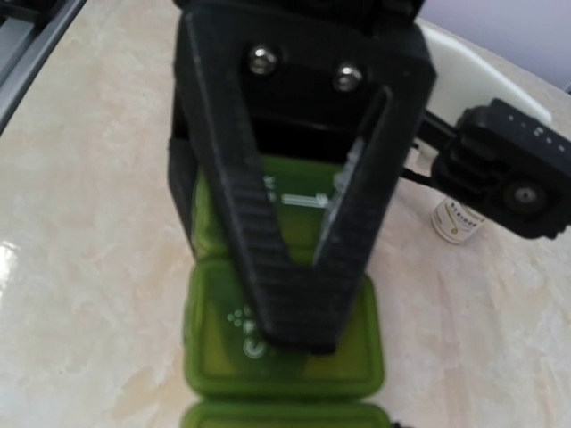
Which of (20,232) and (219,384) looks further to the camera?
(20,232)

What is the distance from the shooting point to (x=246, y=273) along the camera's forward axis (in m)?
0.084

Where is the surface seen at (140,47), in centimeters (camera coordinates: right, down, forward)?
(-10.8, -12.8, 32.8)

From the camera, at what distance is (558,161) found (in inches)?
5.24

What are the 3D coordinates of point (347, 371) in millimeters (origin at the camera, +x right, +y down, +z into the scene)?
(13, 31, 85)

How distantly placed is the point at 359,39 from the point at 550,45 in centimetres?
72.4

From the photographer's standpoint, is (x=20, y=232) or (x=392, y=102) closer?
(x=392, y=102)

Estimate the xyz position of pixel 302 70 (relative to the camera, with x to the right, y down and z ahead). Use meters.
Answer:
(0.005, -0.033, 0.103)

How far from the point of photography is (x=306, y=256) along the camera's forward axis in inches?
3.81

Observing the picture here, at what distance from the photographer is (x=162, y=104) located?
0.302 meters

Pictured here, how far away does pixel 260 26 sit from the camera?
3.99 inches

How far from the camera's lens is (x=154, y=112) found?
295mm

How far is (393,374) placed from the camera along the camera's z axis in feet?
0.814

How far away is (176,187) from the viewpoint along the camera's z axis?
13.7 cm

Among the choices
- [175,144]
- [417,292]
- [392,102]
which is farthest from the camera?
[417,292]

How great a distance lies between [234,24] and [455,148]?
0.274ft

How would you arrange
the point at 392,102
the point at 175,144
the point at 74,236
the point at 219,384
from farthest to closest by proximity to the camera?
the point at 74,236 → the point at 175,144 → the point at 392,102 → the point at 219,384

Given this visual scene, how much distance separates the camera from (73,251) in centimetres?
22.0

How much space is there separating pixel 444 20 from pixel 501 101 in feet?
1.883

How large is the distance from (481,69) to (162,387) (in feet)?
0.613

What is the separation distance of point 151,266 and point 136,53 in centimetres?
17.9

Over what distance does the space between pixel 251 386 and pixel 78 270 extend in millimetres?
166

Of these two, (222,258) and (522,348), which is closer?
(222,258)
